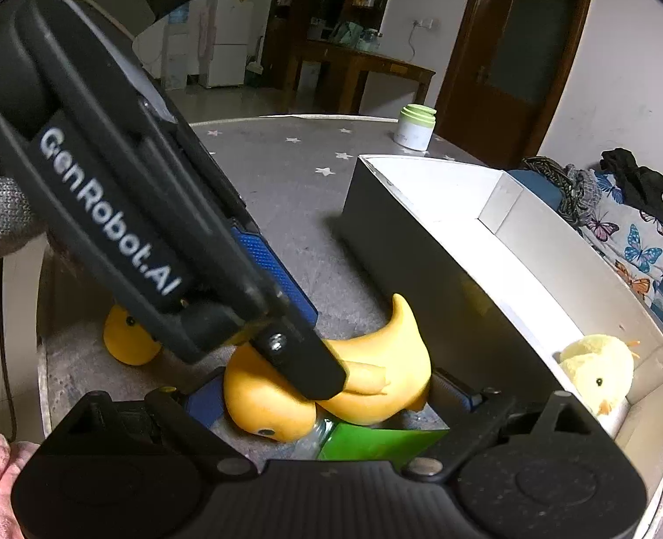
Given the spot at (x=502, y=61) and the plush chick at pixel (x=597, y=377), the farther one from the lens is the spot at (x=502, y=61).
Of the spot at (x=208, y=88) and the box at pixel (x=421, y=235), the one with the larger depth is the spot at (x=208, y=88).
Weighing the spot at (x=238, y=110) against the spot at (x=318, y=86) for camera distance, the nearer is the spot at (x=238, y=110).
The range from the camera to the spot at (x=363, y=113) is 2.83m.
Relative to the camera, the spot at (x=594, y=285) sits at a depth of 0.23m.
